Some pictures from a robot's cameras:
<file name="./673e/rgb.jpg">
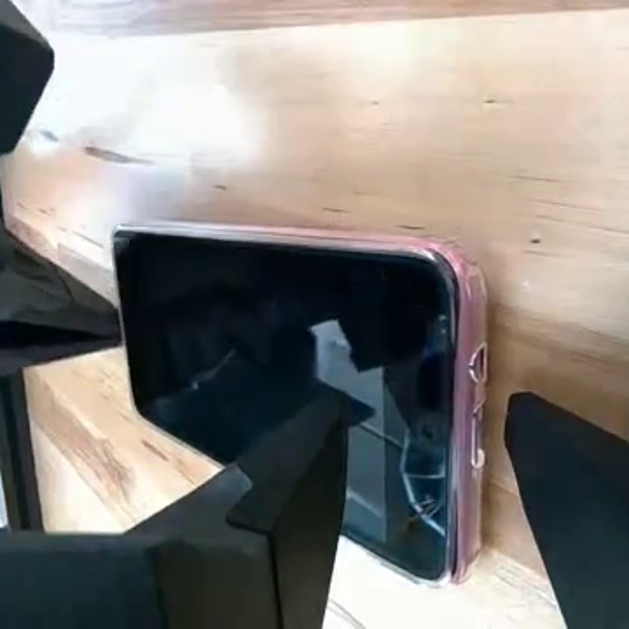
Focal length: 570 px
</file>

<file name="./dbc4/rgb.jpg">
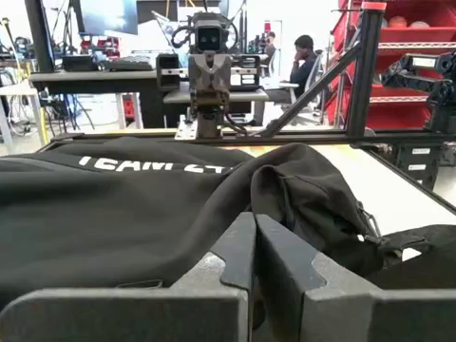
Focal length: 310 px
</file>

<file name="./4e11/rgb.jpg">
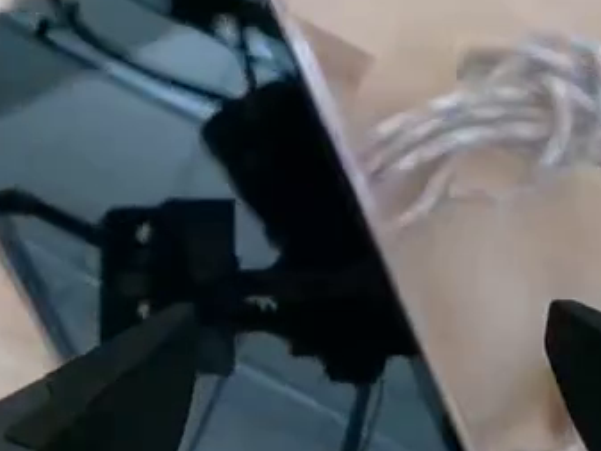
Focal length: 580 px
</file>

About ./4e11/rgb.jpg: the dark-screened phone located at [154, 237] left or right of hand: left
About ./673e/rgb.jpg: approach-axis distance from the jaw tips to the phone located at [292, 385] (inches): 1
